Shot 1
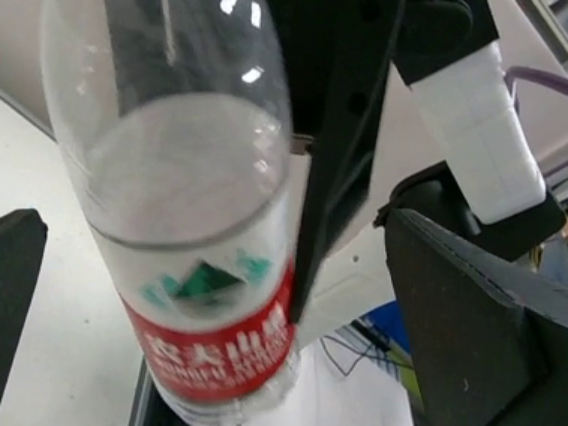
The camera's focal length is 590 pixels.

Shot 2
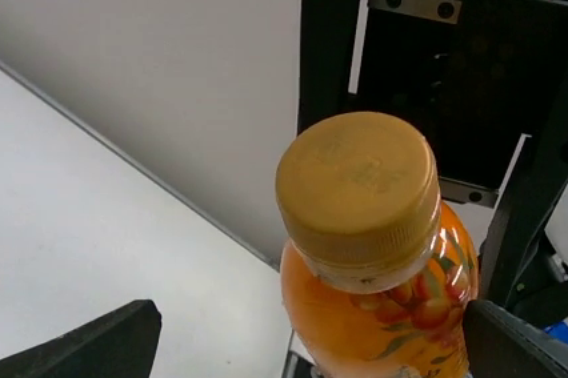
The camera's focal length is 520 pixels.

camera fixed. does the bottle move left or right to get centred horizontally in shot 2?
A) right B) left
B) left

